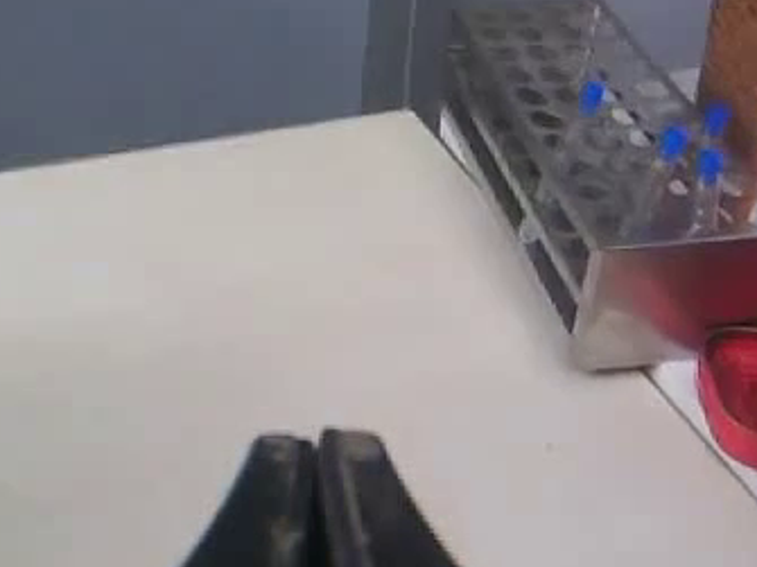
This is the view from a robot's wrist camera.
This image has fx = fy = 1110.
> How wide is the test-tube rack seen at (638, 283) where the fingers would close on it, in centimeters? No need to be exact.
The test-tube rack seen at (638, 283) measures 12 centimeters across.
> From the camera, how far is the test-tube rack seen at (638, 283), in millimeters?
The test-tube rack seen at (638, 283) is at a depth of 572 millimeters.
